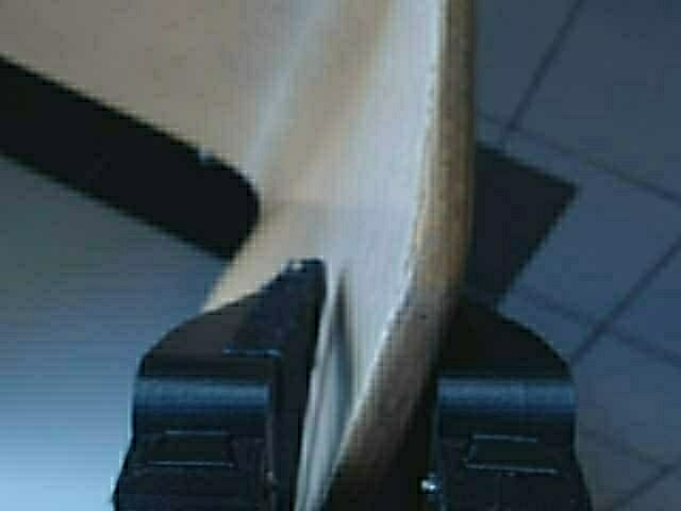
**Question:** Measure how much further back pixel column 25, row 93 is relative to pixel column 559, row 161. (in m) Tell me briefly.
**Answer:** Something like 0.141m.

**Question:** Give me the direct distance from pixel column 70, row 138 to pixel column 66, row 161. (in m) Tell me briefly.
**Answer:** They're about 0.040m apart.

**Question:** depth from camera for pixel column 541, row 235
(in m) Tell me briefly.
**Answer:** It's 1.027m away.

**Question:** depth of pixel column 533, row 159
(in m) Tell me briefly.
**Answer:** Roughly 0.945m from the viewpoint.

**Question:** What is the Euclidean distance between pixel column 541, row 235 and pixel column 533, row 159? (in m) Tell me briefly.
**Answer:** Close to 0.137m.

